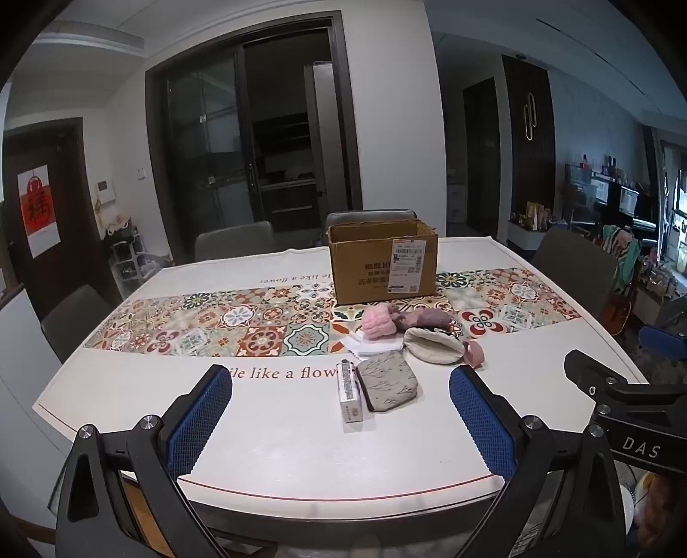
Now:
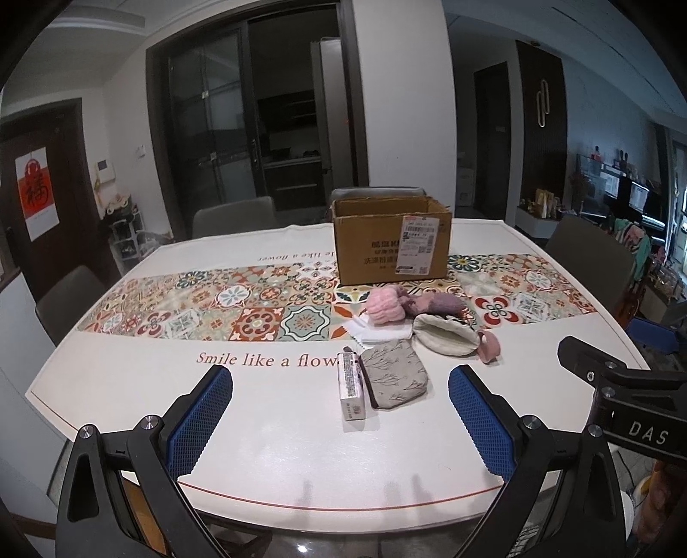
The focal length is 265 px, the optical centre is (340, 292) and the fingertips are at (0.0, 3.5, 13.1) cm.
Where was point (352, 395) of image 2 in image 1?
[350, 398]
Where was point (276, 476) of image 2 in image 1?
[283, 472]
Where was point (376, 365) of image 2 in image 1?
[371, 374]
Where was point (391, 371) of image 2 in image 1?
[385, 378]
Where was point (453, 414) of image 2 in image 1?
[449, 415]
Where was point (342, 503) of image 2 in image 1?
[347, 494]
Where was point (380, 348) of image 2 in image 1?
[375, 359]
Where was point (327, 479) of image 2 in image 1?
[331, 473]
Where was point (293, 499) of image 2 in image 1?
[300, 492]
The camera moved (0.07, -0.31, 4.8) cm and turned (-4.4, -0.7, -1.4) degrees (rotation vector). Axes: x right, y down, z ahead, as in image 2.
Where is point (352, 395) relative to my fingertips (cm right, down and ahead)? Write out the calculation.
Same point in image 1: (350, 398)
Lens distortion: too large to triangulate
Estimated depth ≈ 27.3 cm
Right of the camera ≈ 1.3 cm
Down from the camera ≈ 11.3 cm
Offset = (right, down, depth) - fingertips = (1.3, 11.3, 27.3) - (0.0, 3.5, 13.1) = (1.3, 7.8, 14.2) cm
Between the fingers? no
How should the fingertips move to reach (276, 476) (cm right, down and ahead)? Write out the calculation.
Same point in image 1: (283, 472)
Lens distortion: noticeable, but triangulation still works here
With the camera's turn undone = (283, 472) rotated by (4.4, 0.7, 1.4) degrees = (285, 442)
Parallax in y = 442 - 476 = -34 px
Pixels from centre = 442 - 292 = 150 px
Depth = (focal length · move down - pixels from centre · move ahead) / parallax = (265 · (-0.31) - 150 · 4.8) / (-34) = (-82.15 - 720) / (-34) = -802.15 / (-34) = 23.6 cm
Right of the camera ≈ -7.1 cm
Down from the camera ≈ 20.5 cm
Offset = (right, down, depth) - fingertips = (-7.1, 20.5, 23.6) - (0.0, 3.5, 13.1) = (-7.1, 17.0, 10.5) cm
Between the fingers? no
